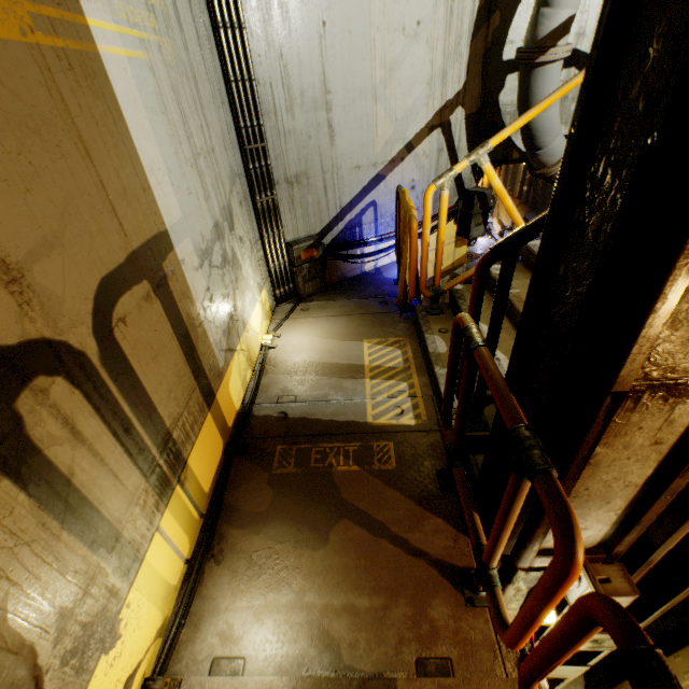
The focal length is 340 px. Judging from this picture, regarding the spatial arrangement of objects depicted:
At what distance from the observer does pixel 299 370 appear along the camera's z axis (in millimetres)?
3793

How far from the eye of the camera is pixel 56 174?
147cm

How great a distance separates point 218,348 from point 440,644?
253 cm

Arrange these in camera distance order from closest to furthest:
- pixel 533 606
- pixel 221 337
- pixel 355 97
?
pixel 533 606
pixel 221 337
pixel 355 97

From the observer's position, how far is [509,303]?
3.32m

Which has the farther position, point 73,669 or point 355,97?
point 355,97

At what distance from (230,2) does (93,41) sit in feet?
7.32

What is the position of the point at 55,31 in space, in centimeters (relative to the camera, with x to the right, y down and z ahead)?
(-126, -137, 150)

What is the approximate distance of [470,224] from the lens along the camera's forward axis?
618 cm

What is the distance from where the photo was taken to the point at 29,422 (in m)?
1.29

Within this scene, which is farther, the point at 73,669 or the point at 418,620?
the point at 418,620

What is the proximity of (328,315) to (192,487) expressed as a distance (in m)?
2.78

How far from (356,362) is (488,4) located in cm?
532

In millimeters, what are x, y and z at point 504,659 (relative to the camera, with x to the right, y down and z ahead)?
(832, 1639, 1793)

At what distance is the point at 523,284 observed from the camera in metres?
3.48

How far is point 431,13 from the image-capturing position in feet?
14.4

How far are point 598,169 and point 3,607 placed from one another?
98.7 inches

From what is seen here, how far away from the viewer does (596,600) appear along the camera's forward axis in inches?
36.7

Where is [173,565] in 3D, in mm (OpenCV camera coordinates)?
(-1070, 1387, 2160)

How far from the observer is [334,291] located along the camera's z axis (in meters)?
5.23

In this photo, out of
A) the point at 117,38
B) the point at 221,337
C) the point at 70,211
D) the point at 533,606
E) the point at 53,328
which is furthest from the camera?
the point at 221,337

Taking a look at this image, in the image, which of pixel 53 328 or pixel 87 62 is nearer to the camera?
pixel 53 328

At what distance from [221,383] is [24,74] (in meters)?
2.18
